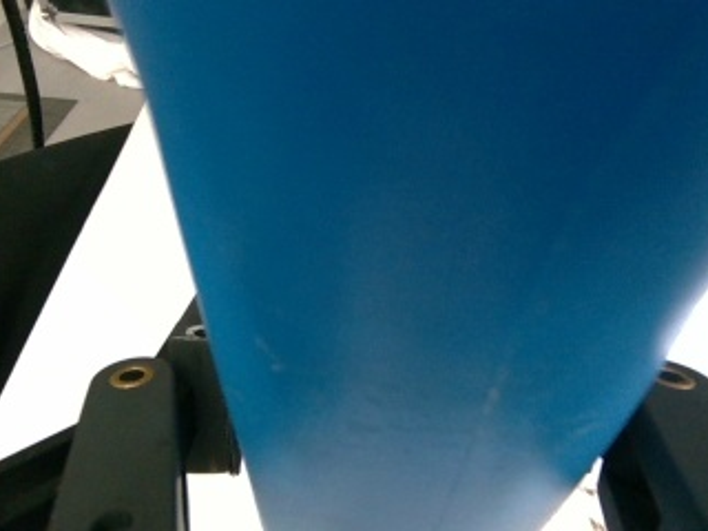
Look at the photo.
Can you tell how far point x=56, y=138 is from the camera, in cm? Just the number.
127.8
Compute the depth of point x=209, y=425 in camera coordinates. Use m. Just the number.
0.080
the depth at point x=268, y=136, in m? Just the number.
0.037
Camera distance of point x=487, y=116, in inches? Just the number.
1.4
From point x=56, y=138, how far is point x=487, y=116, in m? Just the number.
1.537
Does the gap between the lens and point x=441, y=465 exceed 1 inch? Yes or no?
yes
